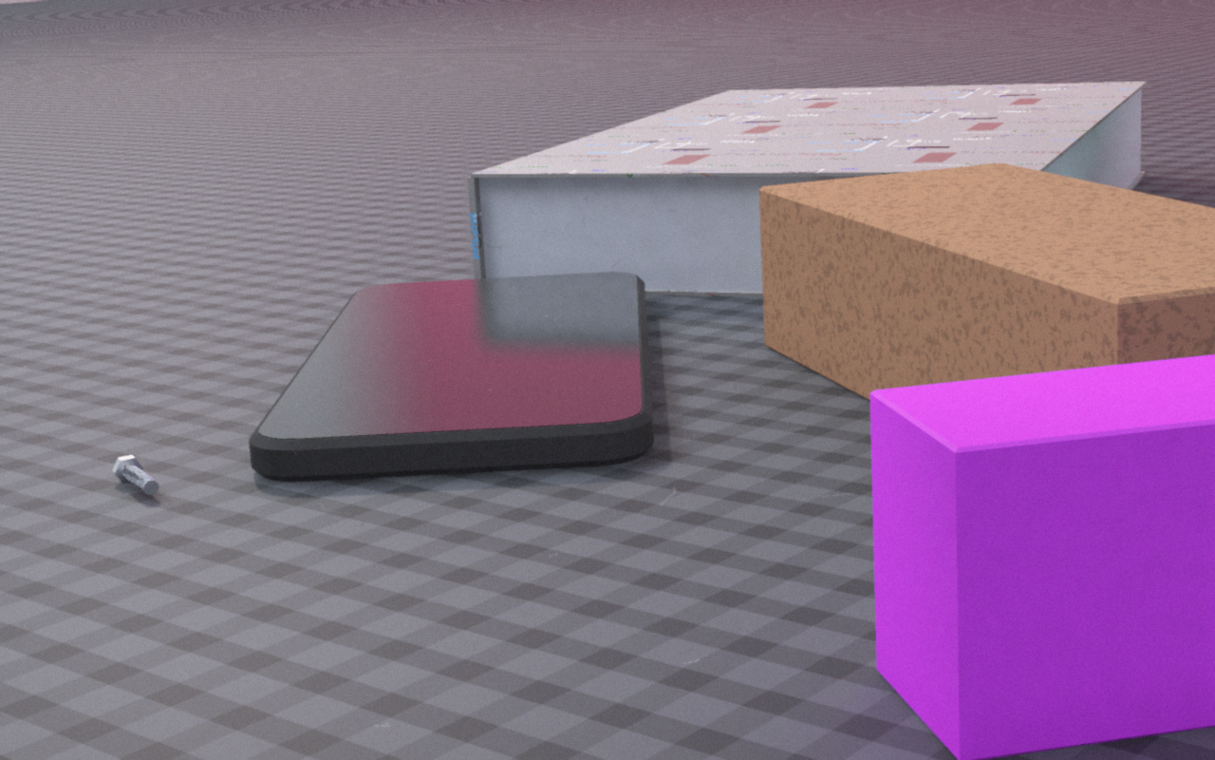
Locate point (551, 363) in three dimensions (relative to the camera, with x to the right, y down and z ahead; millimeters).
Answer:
(-12, -3, 399)

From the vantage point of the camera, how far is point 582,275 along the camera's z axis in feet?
1.633

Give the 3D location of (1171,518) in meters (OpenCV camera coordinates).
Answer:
(0.065, 0.016, 0.220)

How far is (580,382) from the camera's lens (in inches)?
15.02

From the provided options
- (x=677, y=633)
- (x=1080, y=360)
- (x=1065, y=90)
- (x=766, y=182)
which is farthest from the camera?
(x=1065, y=90)

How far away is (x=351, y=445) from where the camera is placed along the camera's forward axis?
0.350 meters

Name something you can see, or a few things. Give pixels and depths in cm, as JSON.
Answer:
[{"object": "bolt", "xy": [135, 474], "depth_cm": 35.1}]

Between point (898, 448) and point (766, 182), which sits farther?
point (766, 182)

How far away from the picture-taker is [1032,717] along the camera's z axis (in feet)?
0.728

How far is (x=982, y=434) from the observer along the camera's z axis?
0.714 feet

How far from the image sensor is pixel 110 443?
38.8cm

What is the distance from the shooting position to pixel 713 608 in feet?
0.906

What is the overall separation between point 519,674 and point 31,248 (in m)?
0.446

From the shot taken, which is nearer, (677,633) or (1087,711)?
(1087,711)

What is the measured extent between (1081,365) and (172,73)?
130.1 cm

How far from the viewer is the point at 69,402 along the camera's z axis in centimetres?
42.6

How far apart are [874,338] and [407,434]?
96mm

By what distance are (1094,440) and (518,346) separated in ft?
0.708
